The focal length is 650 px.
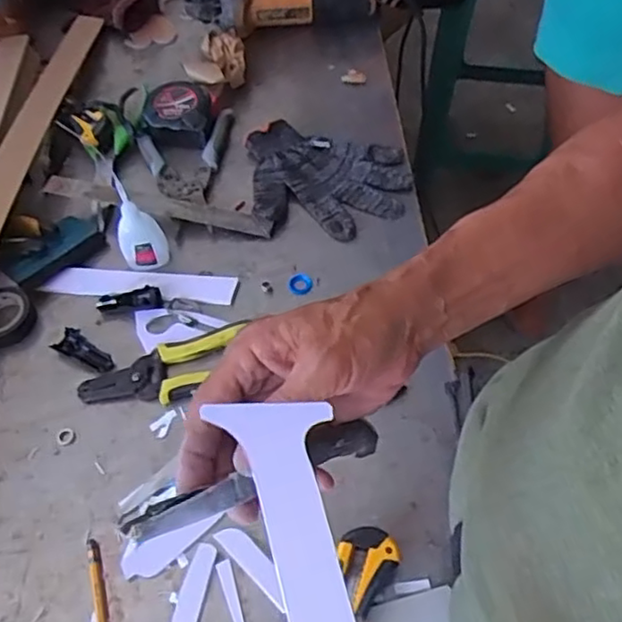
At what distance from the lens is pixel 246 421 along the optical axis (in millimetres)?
264

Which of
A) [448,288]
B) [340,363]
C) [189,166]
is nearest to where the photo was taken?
[340,363]

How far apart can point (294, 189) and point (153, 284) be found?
0.183m

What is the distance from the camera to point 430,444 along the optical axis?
1.765 ft

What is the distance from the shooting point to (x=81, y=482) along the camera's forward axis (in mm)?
537

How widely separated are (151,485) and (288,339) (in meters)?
0.264

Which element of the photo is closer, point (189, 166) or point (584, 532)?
point (584, 532)

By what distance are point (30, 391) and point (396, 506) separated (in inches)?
13.34

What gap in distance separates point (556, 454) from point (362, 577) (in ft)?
0.727

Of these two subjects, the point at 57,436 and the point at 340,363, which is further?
the point at 57,436

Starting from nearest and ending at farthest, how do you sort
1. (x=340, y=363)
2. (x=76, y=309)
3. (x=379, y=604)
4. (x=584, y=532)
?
(x=584, y=532)
(x=340, y=363)
(x=379, y=604)
(x=76, y=309)

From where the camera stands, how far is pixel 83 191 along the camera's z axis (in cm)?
69.4

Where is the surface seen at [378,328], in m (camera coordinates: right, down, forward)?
(0.033, 0.009, 0.324)

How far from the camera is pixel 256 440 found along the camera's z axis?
0.264 meters

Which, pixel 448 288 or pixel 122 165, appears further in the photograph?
pixel 122 165

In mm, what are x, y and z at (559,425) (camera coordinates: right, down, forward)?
(111, 51, 293)

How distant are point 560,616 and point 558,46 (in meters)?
0.801

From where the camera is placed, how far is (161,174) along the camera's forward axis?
0.724 metres

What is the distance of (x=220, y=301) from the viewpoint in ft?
2.062

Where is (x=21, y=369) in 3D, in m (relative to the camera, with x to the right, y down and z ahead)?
(-0.270, 0.054, 0.600)

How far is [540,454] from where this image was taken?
29.9cm

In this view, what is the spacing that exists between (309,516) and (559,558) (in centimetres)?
10.7

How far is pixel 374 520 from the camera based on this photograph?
0.500 meters
